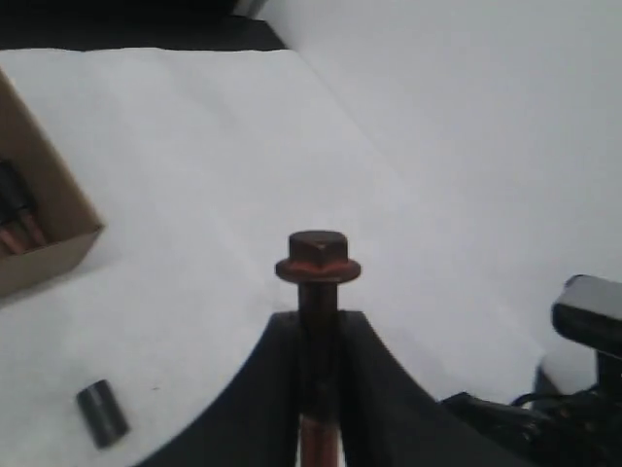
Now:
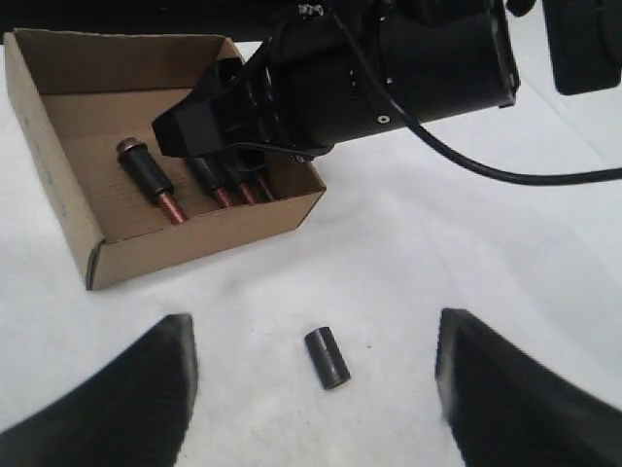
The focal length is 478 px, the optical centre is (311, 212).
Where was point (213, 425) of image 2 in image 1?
out of view
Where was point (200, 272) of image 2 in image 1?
out of view
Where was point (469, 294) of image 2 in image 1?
[262, 316]
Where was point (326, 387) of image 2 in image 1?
[100, 445]
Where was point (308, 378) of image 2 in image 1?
[81, 439]
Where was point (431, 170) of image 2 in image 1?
[229, 194]
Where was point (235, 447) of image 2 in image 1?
out of view
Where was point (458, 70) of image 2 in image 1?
moved
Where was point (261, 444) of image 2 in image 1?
out of view
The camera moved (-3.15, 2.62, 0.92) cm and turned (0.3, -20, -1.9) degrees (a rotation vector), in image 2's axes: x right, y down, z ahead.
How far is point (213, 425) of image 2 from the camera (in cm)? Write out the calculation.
Match in image 1: out of view, so can't triangulate
Estimated depth ≈ 25.8 cm
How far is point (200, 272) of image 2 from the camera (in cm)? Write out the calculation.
Match in image 1: out of view, so can't triangulate
Estimated depth ≈ 31.0 cm
